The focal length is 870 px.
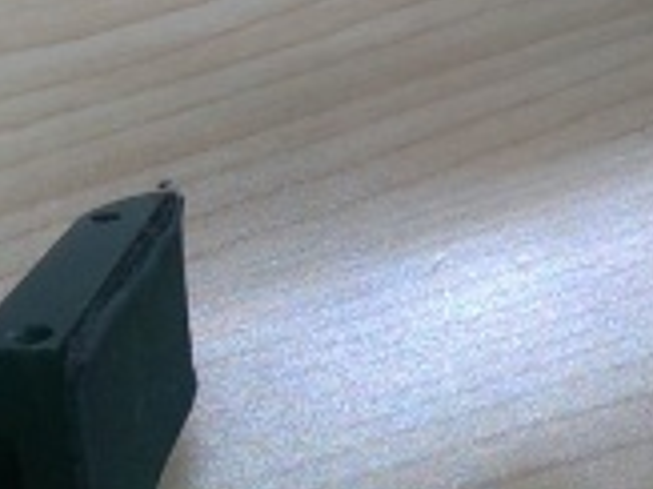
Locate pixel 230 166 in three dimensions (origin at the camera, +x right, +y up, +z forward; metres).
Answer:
(-0.015, 0.012, 0.138)

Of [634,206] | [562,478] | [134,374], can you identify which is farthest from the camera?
[634,206]

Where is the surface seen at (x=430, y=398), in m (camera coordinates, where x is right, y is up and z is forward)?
(0.015, -0.022, 0.122)

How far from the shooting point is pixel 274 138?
5.56 inches

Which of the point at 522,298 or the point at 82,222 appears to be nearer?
the point at 82,222

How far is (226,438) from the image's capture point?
11.7cm

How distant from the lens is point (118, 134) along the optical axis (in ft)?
0.453

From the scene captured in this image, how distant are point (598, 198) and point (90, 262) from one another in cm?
9.1

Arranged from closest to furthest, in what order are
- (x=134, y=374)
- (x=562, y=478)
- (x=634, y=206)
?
1. (x=134, y=374)
2. (x=562, y=478)
3. (x=634, y=206)

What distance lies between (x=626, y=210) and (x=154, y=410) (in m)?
0.089

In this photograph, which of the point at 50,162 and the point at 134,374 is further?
the point at 50,162

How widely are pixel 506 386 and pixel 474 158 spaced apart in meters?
0.040

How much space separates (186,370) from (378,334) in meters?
0.036

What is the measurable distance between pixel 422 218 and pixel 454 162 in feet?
0.042

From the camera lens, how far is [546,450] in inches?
4.75

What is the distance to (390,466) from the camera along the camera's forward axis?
117mm

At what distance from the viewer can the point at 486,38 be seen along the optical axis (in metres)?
0.158

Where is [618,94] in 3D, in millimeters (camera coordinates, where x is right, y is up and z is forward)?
(53, 27, 155)

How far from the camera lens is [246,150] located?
5.50 inches

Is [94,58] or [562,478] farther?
[94,58]

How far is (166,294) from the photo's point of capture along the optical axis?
9.2cm

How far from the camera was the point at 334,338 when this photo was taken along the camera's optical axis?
0.125m

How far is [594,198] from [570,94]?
0.072 feet
